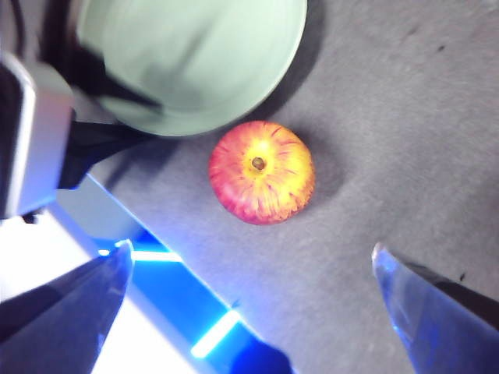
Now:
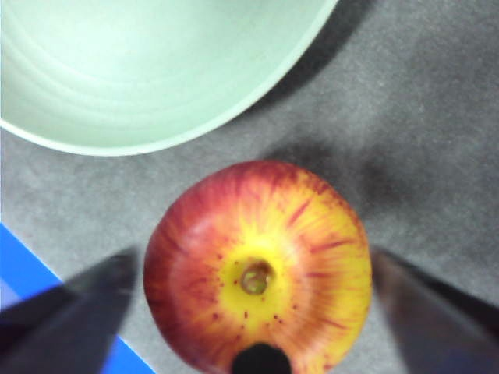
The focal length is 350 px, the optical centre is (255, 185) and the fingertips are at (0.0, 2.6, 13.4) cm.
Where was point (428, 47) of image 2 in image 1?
[341, 81]
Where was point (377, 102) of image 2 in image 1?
[319, 108]
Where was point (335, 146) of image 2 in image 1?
[300, 130]
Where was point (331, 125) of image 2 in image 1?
[298, 120]
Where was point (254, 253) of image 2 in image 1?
[258, 154]
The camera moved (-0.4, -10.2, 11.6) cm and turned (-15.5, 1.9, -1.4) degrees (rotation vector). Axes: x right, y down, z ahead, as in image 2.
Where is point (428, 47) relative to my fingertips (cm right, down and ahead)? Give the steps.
Same point in image 1: (341, 81)
Lens distortion: small
Without the rotation = (341, 81) rotated by (15.5, -1.9, 1.4) degrees = (343, -30)
Disparity in x = 343 − 428 = -85 px
Pixels from centre = 343 − 255 = 88 px
Depth = (focal length × move right − pixels from centre × move ahead) ÷ disparity = (350 × (-0.4) − 88 × 11.6) ÷ (-85) = (-140 − 1020.8) ÷ (-85) = -1160.8 ÷ (-85) = 13.7 cm
Right of the camera = (x − centre x) × depth ÷ focal length = (428 − 255) × 13.7 ÷ 350 = 6.8 cm
Down from the camera = (y − centre y) × depth ÷ focal length = (47 − 185) × 13.7 ÷ 350 = -5.4 cm
Offset = (right, down, depth) − fingertips = (6.8, -5.4, 13.7) − (0.0, 2.6, 13.4) = (6.8, -8.0, 0.3) cm
If I closed now, would that point be between the fingertips? no
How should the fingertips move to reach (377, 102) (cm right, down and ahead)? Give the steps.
Same point in image 1: (319, 108)
Lens distortion: small
Without the rotation = (319, 108) rotated by (15.5, -1.9, 1.4) degrees = (316, 2)
Disparity in y = 2 − 102 = -100 px
Pixels from centre = 2 − 185 = -183 px
Depth = (focal length × move down − pixels from centre × move ahead) ÷ disparity = (350 × (-10.2) − (-183) × 11.6) ÷ (-100) = (-3570 − (-2122.8)) ÷ (-100) = -1447.2 ÷ (-100) = 14.5 cm
Right of the camera = (x − centre x) × depth ÷ focal length = (377 − 255) × 14.5 ÷ 350 = 5.1 cm
Down from the camera = (y − centre y) × depth ÷ focal length = (102 − 185) × 14.5 ÷ 350 = -3.4 cm
Offset = (right, down, depth) − fingertips = (5.1, -3.4, 14.5) − (0.0, 2.6, 13.4) = (5.1, -6.0, 1.1) cm
If I closed now, would that point be between the fingertips? no
